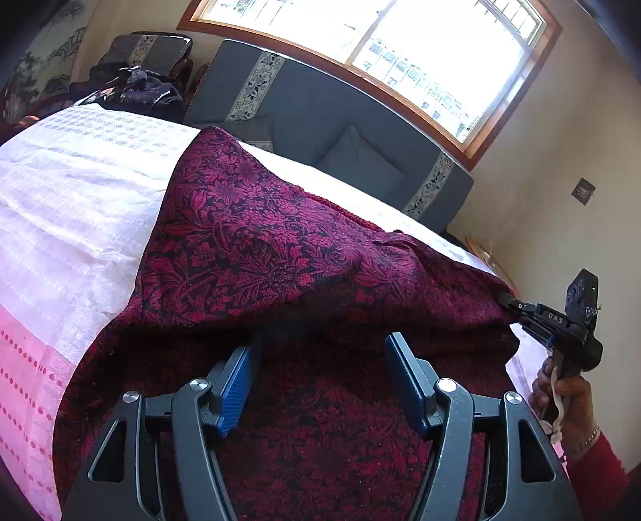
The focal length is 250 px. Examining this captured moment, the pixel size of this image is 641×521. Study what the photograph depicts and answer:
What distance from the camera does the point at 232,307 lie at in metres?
0.108

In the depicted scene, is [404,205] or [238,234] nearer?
[238,234]

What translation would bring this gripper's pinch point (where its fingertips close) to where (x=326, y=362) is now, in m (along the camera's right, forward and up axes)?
(0.003, 0.013, -0.021)

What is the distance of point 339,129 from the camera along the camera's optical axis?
3.234 feet

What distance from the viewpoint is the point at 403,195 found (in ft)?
3.865

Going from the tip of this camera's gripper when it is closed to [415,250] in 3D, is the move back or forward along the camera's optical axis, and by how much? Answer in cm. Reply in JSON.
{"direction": "forward", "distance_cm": 10.4}

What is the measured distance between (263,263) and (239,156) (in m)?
0.104

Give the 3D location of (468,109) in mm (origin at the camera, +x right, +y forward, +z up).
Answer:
(985, 1182, 1087)

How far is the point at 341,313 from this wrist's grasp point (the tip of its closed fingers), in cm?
1.8

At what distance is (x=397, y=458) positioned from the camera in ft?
0.346

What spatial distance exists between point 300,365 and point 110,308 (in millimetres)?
118

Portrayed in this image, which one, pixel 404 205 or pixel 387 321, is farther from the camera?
pixel 404 205

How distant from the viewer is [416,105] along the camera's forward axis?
1.189 metres

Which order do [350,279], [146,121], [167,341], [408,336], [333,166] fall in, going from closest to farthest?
[167,341], [350,279], [408,336], [146,121], [333,166]

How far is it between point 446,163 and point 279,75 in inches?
36.68

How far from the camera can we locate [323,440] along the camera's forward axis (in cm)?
9.9

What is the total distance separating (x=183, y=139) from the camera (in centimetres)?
27.7

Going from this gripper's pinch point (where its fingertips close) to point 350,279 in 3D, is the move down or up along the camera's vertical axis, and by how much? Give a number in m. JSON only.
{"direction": "up", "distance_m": 0.030}

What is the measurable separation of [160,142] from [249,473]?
0.358 metres

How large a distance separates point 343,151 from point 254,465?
1.086 metres

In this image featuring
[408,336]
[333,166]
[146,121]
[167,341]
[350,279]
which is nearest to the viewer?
[167,341]

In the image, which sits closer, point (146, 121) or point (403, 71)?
point (146, 121)

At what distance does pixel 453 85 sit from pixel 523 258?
1299 mm

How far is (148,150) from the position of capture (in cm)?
22.0

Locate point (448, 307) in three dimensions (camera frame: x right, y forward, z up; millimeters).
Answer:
(112, 198, -32)

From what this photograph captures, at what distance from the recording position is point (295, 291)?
0.388ft

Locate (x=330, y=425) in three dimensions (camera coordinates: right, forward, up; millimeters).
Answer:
(4, 108, -78)
